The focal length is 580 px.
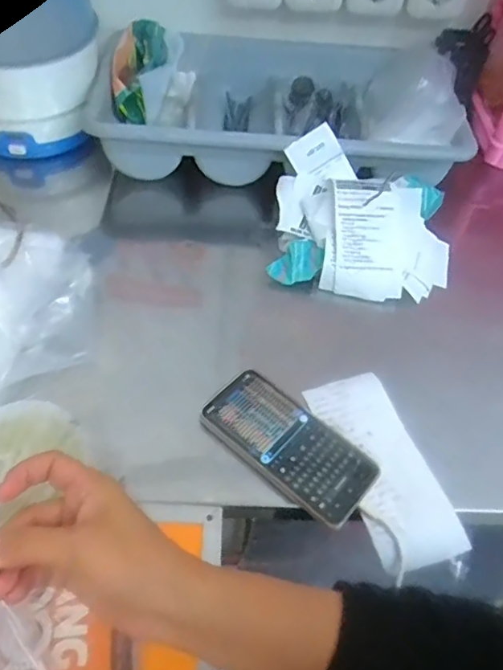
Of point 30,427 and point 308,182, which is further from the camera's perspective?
point 308,182

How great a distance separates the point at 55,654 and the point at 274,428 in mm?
273

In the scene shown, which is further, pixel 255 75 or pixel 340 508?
pixel 255 75

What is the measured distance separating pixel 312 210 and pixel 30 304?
0.351 metres

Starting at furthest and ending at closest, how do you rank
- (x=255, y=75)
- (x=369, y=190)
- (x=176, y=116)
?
(x=255, y=75)
(x=176, y=116)
(x=369, y=190)

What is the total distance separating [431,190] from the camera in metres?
0.759

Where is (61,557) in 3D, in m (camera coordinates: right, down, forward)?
(-0.097, 0.114, 0.295)

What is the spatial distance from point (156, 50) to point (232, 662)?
792 mm

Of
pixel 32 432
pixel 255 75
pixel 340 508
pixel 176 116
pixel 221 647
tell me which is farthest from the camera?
pixel 255 75

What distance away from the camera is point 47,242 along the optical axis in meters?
0.693

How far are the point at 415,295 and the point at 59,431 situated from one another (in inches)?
18.35

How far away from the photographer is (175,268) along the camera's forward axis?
4.212ft

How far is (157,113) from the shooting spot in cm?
81.5

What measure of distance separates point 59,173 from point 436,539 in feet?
2.380

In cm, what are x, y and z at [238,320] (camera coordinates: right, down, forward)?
(-2.6, -2.7, 111.4)

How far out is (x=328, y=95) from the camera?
35.23 inches

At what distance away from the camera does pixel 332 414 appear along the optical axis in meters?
0.594

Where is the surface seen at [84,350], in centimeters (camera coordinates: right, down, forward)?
(-18.2, 1.7, 62.7)

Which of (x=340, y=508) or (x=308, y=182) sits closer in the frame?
(x=340, y=508)

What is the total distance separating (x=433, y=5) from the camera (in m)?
0.819

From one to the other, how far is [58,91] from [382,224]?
0.477 m

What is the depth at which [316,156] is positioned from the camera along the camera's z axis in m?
0.737

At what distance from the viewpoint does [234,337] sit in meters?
1.129
